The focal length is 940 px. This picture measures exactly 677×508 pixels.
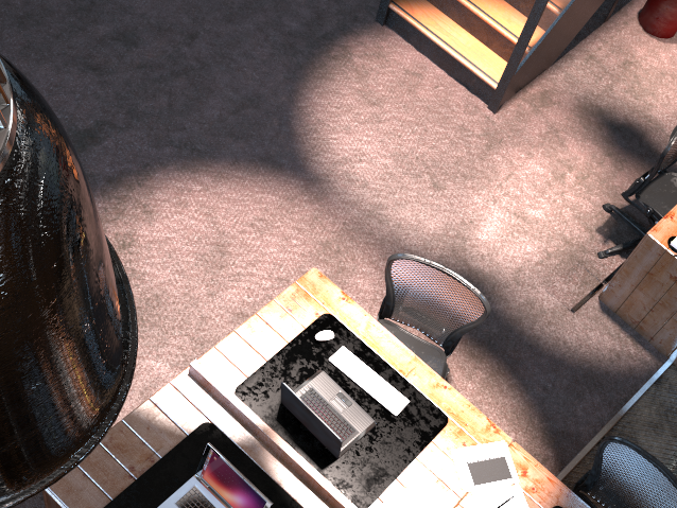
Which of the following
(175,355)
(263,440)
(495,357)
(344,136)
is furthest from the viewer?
(344,136)

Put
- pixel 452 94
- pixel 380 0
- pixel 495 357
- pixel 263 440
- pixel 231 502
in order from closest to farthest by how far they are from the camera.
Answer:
pixel 231 502 < pixel 263 440 < pixel 495 357 < pixel 452 94 < pixel 380 0

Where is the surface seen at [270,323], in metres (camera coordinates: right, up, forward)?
(-0.34, -0.35, 4.74)

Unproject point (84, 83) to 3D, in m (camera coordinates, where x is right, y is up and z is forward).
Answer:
(-1.67, 1.12, 6.39)

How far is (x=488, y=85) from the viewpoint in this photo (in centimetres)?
693

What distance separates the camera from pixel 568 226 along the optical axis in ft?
21.3

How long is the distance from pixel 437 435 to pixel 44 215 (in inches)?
155

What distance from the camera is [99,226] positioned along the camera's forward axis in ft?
2.99

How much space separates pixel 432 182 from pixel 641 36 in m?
2.72

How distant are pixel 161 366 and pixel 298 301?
3.23 ft

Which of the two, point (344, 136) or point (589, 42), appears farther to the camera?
point (589, 42)

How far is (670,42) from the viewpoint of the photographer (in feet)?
25.9

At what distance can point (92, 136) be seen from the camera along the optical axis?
6152 mm

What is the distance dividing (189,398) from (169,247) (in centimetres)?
156

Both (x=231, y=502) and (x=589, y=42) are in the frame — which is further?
(x=589, y=42)

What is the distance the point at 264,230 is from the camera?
235 inches

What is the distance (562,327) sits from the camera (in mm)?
5981

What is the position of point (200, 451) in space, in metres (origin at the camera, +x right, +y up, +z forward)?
(-0.63, -0.89, 4.27)

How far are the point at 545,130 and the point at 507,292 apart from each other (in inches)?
61.4

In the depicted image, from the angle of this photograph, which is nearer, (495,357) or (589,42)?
(495,357)

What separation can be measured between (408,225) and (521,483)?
221 cm

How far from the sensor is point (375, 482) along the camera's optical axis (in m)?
4.34

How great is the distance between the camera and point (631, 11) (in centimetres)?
805
